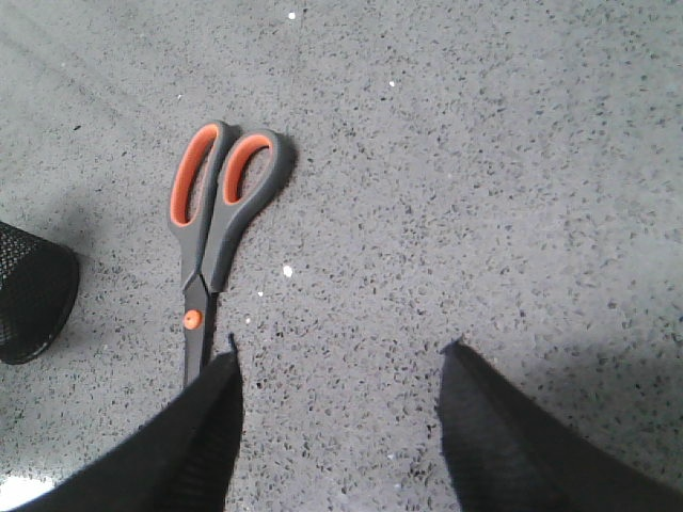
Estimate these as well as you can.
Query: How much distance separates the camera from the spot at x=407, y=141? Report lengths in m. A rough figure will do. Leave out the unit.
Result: 0.26
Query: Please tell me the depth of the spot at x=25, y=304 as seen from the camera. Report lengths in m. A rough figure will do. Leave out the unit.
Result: 0.31
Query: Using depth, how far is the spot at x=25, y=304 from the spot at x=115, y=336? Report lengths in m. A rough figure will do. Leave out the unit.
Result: 0.06
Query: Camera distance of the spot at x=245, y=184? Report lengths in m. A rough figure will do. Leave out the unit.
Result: 0.30
